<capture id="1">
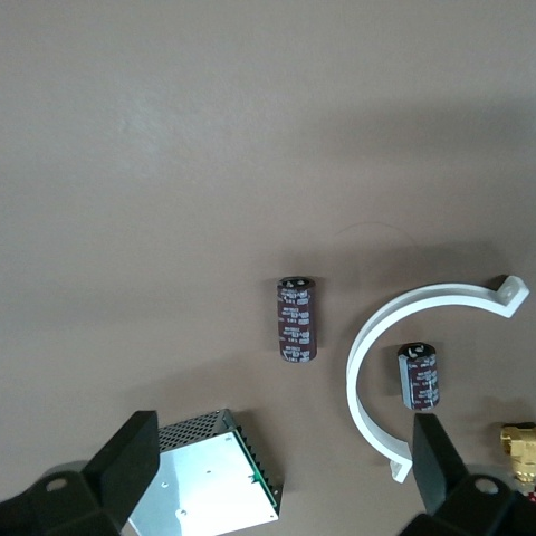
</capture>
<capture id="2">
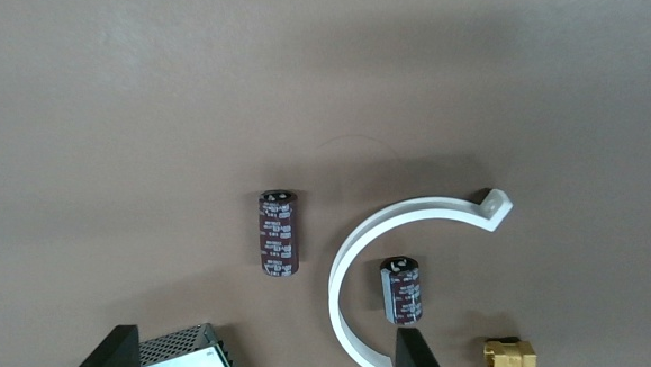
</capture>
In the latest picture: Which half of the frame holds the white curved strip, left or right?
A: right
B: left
A
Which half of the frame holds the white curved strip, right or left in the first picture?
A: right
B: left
A
